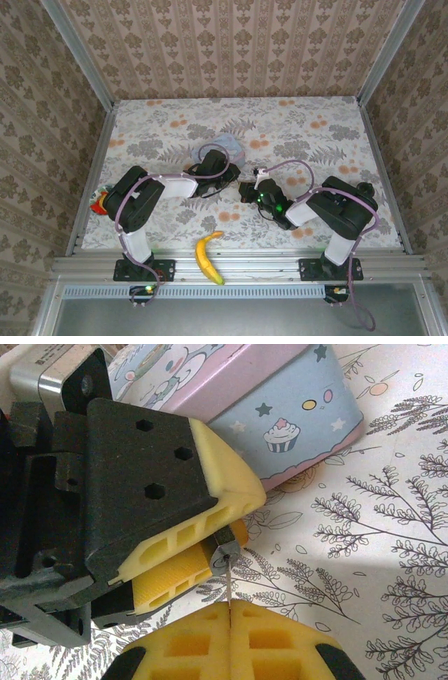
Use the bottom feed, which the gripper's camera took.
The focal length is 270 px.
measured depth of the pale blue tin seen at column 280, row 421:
125 mm
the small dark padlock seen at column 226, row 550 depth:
108 mm
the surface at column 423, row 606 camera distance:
98 mm
